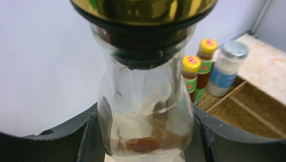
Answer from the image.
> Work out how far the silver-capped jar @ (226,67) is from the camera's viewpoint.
395 millimeters
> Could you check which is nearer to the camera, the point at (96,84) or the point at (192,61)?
The point at (192,61)
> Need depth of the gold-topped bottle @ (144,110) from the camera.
79 millimeters
